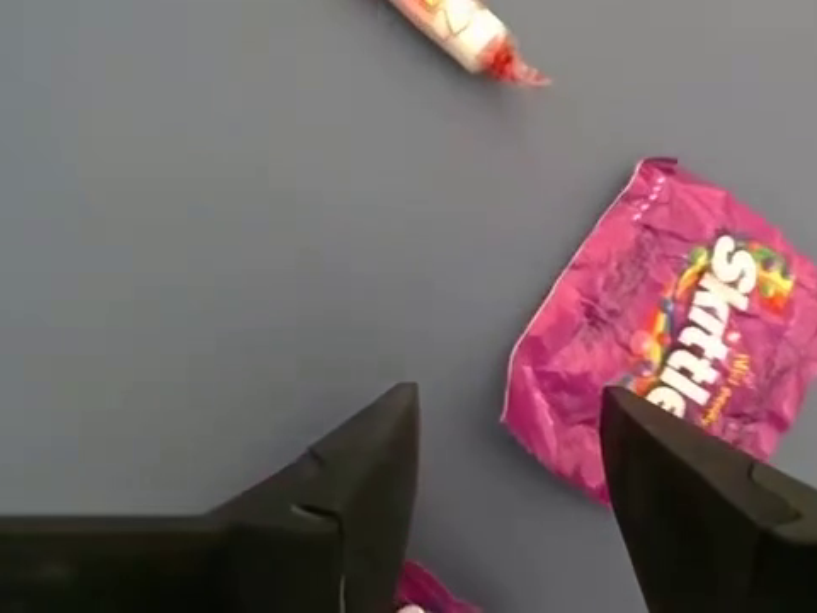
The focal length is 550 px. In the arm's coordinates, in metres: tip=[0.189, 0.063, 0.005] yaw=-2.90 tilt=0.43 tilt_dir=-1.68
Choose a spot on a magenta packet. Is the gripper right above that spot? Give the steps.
Magenta packet: at (688, 315)
Going straight down, the gripper lands at: (494, 392)
Gap right in the picture ≈ 0.048 m
Gap up in the picture ≈ 0.018 m
Picture right, in the arm's axes = (cos(yaw), sin(yaw)) = (cos(-2.90), sin(-2.90)) = (-0.971, -0.239)
Picture up, in the arm's axes = (-sin(yaw), cos(yaw)) = (0.239, -0.971)
Move = gap right * picture right + gap up * picture up = 0.048 * (-0.971, -0.239) + 0.018 * (0.239, -0.971) = (-0.042, -0.029) m
Target = tip + move = (0.189, 0.063) + (-0.042, -0.029) = (0.147, 0.034) m
Length of the move = sqrt((-0.042)^2 + (-0.029)^2) = 0.051 m
Lined up (within 0.02 m)? 0.051 >= 0.02, so no
